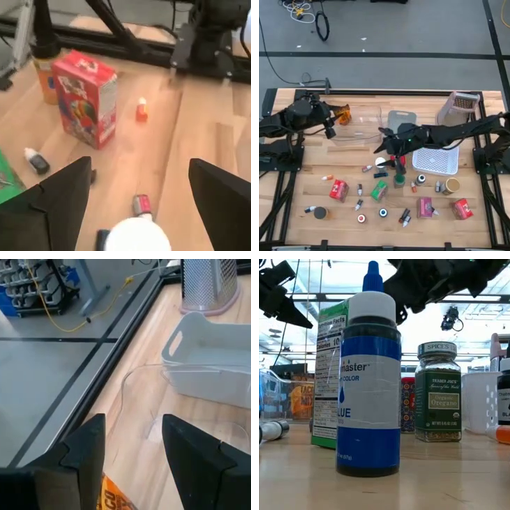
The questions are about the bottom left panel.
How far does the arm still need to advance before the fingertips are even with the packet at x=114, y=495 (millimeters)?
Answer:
About 69 mm.
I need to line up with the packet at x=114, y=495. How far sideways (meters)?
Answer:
0.011 m left.
